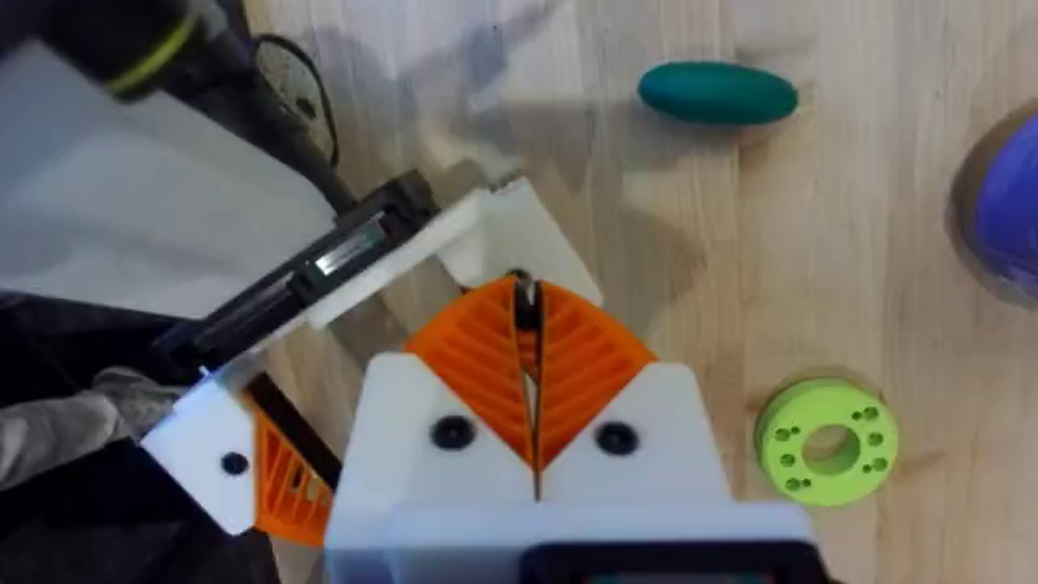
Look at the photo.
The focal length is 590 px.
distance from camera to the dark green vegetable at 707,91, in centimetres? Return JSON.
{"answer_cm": 33.0}
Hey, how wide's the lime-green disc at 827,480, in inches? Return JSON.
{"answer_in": 3.6}
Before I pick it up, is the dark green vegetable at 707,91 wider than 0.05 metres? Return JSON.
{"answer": false}
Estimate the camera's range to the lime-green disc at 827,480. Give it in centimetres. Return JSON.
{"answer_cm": 39.7}
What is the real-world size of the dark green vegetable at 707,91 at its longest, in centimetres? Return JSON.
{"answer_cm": 8.7}
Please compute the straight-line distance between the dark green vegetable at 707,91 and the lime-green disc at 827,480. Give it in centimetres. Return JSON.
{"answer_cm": 26.9}
